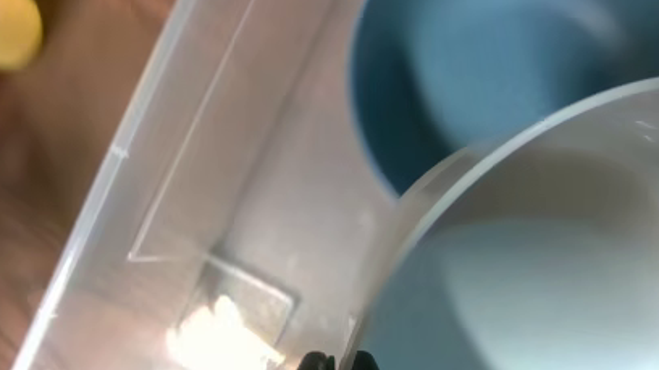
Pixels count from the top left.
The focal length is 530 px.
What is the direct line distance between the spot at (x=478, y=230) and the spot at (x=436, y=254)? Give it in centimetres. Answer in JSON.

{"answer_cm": 1.2}

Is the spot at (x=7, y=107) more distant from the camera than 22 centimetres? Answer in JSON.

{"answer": true}

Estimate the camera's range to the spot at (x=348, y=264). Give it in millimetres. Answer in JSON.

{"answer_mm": 340}

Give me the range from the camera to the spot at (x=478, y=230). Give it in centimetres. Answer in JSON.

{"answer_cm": 12.5}

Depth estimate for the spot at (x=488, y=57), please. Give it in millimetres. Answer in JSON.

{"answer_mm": 291}

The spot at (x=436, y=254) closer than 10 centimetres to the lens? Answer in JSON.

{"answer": false}

